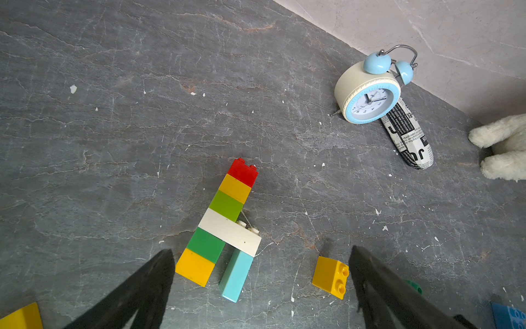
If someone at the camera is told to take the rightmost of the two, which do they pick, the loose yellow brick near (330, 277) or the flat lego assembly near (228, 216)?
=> the loose yellow brick
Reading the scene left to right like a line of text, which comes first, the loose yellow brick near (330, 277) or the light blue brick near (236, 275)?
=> the light blue brick
